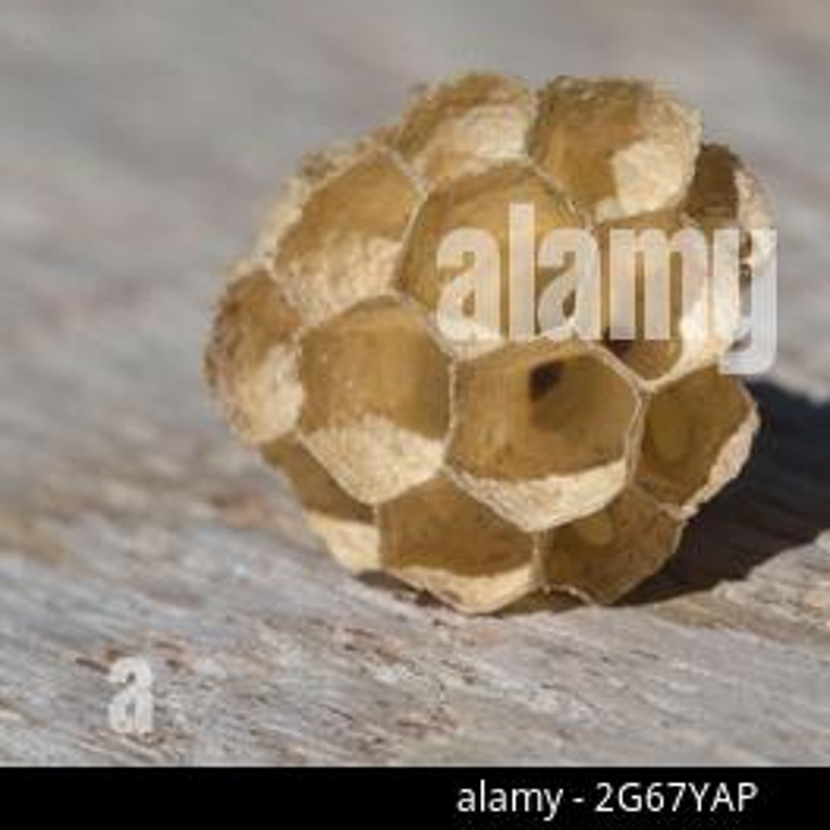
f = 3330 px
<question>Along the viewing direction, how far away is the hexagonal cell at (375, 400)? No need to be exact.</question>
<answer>Roughly 4 inches from the viewpoint.</answer>
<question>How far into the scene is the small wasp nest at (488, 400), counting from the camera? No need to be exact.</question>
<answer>I'd say 4 inches.</answer>
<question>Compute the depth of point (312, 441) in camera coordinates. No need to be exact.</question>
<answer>4 inches from the camera.</answer>
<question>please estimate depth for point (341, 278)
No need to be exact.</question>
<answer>Estimated at 4 inches.</answer>
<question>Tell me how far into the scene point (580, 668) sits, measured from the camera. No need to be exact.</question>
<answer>It's 3 inches away.</answer>
